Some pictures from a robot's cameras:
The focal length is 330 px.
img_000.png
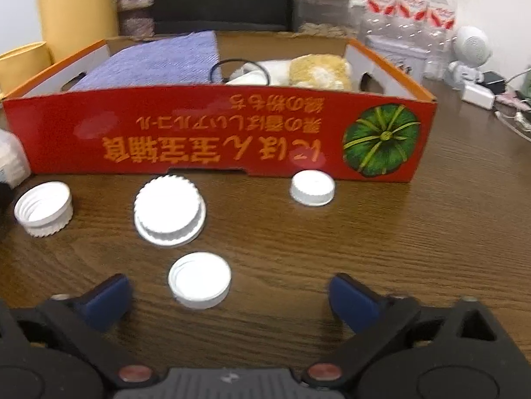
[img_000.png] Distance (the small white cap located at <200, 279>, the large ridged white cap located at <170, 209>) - 0.044 meters
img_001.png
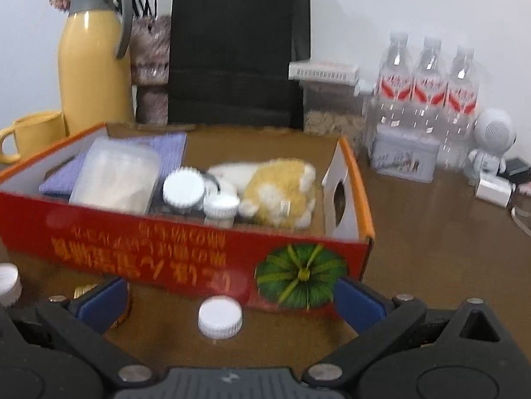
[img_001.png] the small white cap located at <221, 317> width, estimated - 0.030 meters
